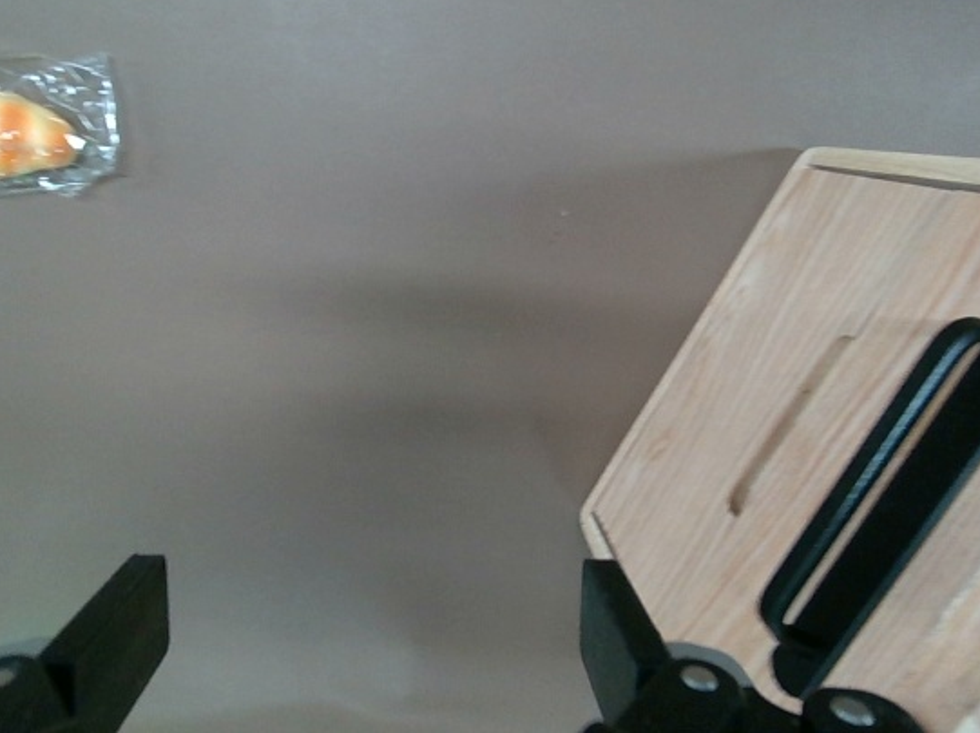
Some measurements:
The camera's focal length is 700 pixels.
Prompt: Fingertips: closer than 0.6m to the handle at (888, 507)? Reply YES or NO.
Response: YES

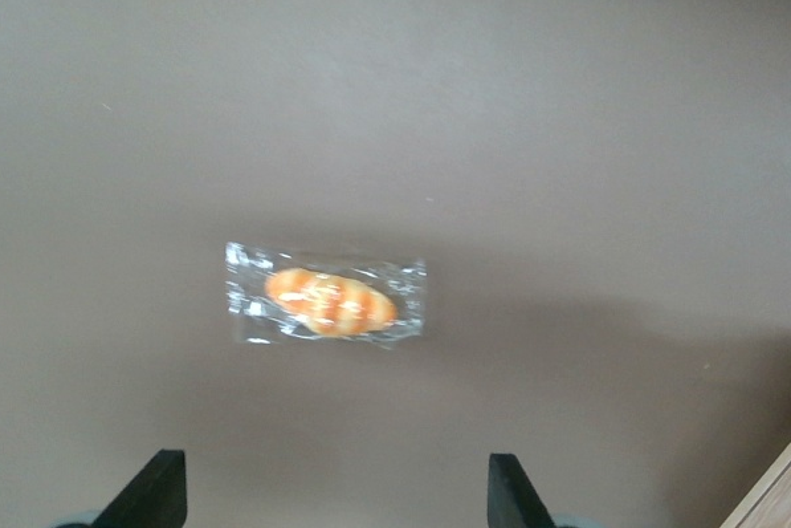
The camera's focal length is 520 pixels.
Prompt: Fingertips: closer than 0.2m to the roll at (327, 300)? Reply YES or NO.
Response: NO

